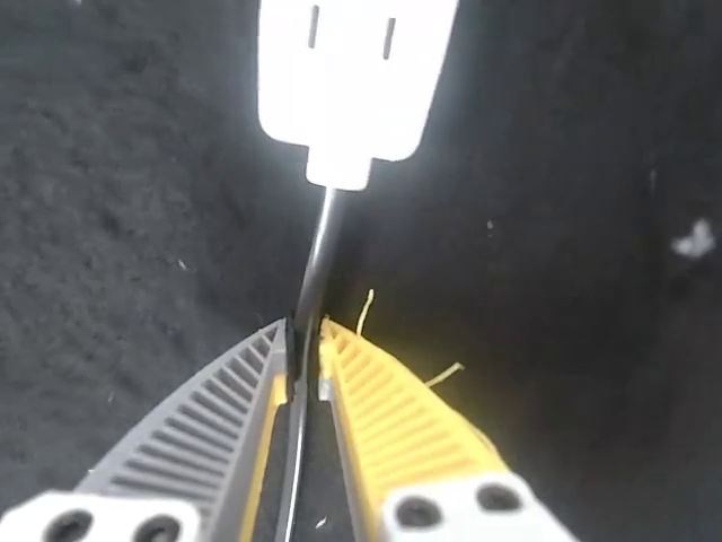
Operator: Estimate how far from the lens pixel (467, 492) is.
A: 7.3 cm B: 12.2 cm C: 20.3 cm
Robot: A: 7.3 cm
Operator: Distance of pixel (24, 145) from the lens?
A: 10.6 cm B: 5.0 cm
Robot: A: 10.6 cm
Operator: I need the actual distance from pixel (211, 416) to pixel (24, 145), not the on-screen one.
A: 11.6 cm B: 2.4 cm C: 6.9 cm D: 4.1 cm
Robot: C: 6.9 cm
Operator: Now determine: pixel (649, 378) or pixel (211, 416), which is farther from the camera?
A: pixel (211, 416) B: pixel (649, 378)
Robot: B: pixel (649, 378)
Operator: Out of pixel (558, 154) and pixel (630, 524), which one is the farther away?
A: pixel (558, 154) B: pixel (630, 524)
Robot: B: pixel (630, 524)
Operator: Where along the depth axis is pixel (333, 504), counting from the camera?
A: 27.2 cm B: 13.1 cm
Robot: B: 13.1 cm
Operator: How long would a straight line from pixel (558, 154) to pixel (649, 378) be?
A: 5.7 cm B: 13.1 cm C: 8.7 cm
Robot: A: 5.7 cm
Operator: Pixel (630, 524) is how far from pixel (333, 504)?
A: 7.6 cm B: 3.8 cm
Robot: A: 7.6 cm
